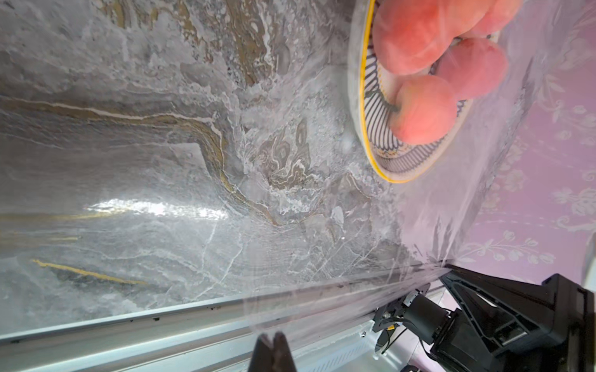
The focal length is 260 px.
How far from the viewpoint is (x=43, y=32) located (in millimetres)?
87

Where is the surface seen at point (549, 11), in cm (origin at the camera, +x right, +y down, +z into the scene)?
(40.5, -26.4, 48.1)

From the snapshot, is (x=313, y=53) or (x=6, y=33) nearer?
(x=6, y=33)

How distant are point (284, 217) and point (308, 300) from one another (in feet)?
0.389

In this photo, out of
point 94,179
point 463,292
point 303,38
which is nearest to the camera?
point 94,179

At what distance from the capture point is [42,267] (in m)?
0.106

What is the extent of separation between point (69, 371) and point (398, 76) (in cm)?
28.5

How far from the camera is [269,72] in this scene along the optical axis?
15.6 centimetres

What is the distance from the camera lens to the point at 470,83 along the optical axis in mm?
242

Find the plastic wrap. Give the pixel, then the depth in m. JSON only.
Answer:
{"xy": [306, 218], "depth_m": 0.226}

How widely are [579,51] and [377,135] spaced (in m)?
0.734

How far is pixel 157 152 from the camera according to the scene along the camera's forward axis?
0.413 ft

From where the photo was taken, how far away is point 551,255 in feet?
2.085

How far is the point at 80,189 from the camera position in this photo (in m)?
0.108

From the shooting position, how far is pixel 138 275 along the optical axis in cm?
13.9

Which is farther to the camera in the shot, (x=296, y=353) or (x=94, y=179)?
(x=296, y=353)

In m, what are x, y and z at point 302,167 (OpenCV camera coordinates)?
(0.002, -0.013, 0.202)

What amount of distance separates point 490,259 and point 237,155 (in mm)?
771
